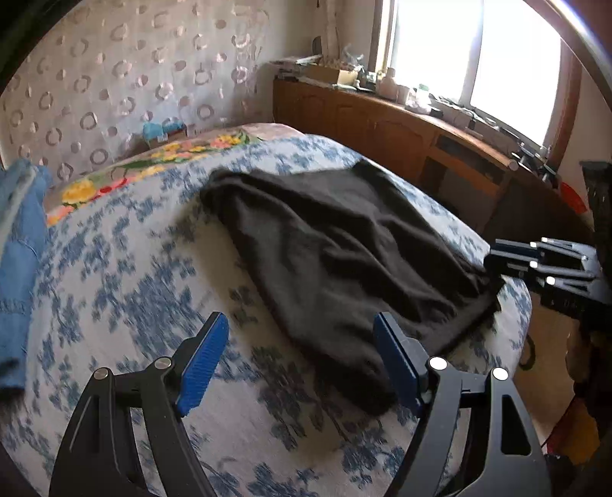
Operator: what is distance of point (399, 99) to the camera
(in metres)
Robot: 1.203 metres
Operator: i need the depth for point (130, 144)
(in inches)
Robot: 52.0 inches
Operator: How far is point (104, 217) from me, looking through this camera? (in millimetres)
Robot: 226 millimetres
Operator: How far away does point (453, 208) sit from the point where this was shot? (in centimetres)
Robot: 132.2 centimetres
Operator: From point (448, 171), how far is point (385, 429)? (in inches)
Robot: 64.1 inches
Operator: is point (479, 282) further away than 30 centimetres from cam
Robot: no
